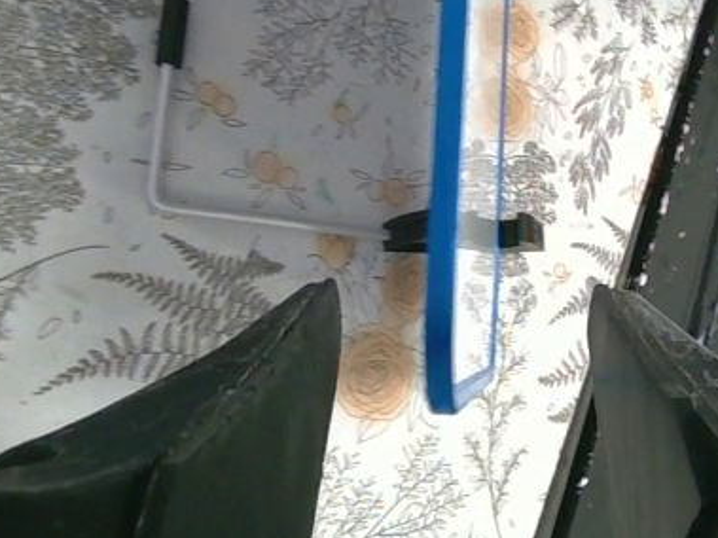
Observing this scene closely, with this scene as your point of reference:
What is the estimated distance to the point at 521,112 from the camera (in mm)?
403

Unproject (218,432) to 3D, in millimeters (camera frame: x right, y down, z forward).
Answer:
(-13, 16, 85)

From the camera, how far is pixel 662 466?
0.087 m

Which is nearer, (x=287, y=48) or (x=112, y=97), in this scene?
(x=112, y=97)

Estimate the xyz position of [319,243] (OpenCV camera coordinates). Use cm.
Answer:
(-1.5, -1.1, 34.7)

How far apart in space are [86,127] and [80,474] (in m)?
0.258

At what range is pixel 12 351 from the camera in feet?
0.961

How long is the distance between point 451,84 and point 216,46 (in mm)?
194

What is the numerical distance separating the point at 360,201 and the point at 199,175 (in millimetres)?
70

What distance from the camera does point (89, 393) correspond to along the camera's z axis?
0.304m

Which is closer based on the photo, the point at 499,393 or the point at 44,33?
the point at 44,33

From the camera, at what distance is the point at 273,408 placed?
105 mm

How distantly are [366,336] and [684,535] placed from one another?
279 millimetres

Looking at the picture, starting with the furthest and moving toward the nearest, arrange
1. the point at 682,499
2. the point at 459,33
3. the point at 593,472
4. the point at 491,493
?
the point at 593,472 → the point at 491,493 → the point at 459,33 → the point at 682,499

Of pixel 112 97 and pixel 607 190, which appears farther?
pixel 607 190

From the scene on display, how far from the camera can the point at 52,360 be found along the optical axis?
299mm

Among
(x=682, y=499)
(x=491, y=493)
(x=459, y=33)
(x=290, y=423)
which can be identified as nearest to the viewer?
(x=682, y=499)

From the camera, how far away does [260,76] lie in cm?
33.8

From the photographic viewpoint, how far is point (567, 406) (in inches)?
15.97

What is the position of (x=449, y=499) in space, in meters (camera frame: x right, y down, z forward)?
(0.042, 0.103, 0.371)

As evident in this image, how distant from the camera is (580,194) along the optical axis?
0.418 metres

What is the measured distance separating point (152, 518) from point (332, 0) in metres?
0.318

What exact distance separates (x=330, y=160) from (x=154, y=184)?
0.074 m
